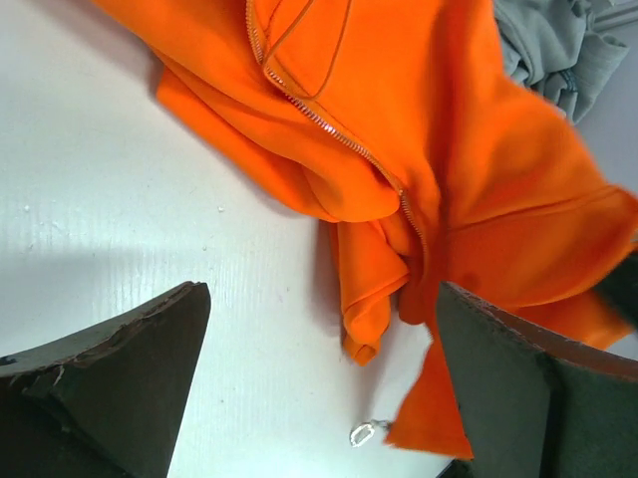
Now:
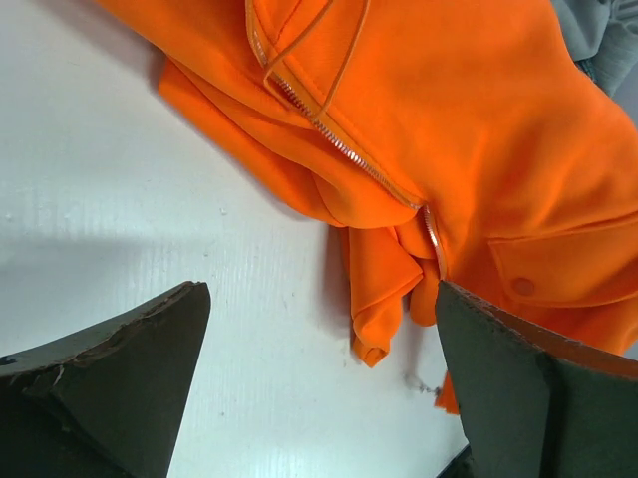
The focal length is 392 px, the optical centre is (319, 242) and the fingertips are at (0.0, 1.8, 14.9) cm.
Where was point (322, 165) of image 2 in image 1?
[314, 159]
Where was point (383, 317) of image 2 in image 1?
[371, 312]
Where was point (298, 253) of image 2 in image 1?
[291, 249]
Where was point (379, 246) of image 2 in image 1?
[367, 242]
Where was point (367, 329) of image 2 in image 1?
[356, 323]
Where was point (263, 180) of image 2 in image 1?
[256, 179]
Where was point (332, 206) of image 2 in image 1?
[324, 200]
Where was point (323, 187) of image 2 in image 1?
[315, 182]
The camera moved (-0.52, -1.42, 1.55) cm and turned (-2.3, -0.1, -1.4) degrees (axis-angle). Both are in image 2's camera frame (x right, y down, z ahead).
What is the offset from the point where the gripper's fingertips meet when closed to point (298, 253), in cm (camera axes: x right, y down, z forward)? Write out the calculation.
Same point in image 1: (291, 249)
Lens distortion: small
With the camera's turn undone = (291, 249) rotated by (2.3, 0.1, 1.4) degrees = (292, 233)
Shift in y = 233 - 253 = -20 px
Pixels from centre = 233 - 242 = -9 px
Depth = (focal length * move down - pixels from centre * move ahead) / shift = (392 * (-1.42) - (-9) * 1.55) / (-20) = (-556.64 - (-13.95)) / (-20) = -542.69 / (-20) = 27.1 cm
Right of the camera = (x - centre x) * depth / focal length = (298 - 319) * 27.1 / 392 = -1.5 cm
Down from the camera = (y - centre y) * depth / focal length = (253 - 242) * 27.1 / 392 = 0.8 cm
Offset = (right, down, depth) - fingertips = (-1.5, 0.8, 27.1) - (0.0, 1.8, 14.9) = (-1.5, -1.0, 12.2) cm
If I closed now, would that point be between the fingertips? no
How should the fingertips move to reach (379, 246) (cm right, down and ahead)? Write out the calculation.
Same point in image 1: (367, 242)
Lens distortion: small
With the camera's turn undone = (367, 242) rotated by (2.3, 0.1, 1.4) degrees = (368, 227)
Shift in y = 227 - 246 = -19 px
Pixels from centre = 227 - 242 = -15 px
Depth = (focal length * move down - pixels from centre * move ahead) / shift = (392 * (-1.42) - (-15) * 1.55) / (-19) = (-556.64 - (-23.25)) / (-19) = -533.39 / (-19) = 28.1 cm
Right of the camera = (x - centre x) * depth / focal length = (379 - 319) * 28.1 / 392 = 4.3 cm
Down from the camera = (y - centre y) * depth / focal length = (246 - 242) * 28.1 / 392 = 0.3 cm
Offset = (right, down, depth) - fingertips = (4.3, 0.3, 28.1) - (0.0, 1.8, 14.9) = (4.3, -1.5, 13.2) cm
If I closed now, would that point be between the fingertips? no
